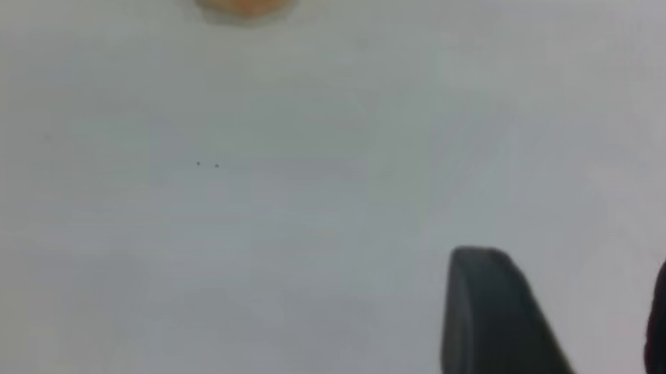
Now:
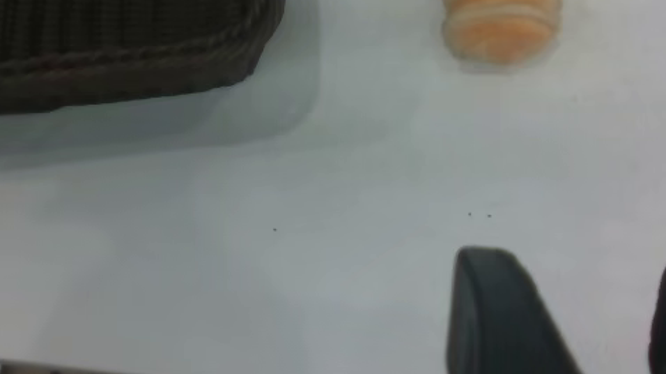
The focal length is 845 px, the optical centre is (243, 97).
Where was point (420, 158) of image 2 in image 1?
[155, 104]
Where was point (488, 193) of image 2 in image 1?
[218, 143]
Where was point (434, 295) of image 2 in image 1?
[155, 243]
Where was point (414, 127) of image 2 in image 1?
[152, 73]
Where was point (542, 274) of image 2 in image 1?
[261, 224]
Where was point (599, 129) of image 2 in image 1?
[326, 87]
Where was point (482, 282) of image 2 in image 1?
on the gripper
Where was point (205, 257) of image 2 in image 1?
out of view
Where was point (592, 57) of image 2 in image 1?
[327, 18]
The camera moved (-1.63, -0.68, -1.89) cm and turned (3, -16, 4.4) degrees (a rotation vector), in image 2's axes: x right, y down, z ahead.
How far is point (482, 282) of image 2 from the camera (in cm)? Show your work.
Match in image 1: it moves with the camera, so can't triangulate
Depth by eye: about 11.1 cm
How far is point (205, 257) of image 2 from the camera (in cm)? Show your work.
Match in image 1: out of view, so can't triangulate
Depth by eye: about 46.7 cm
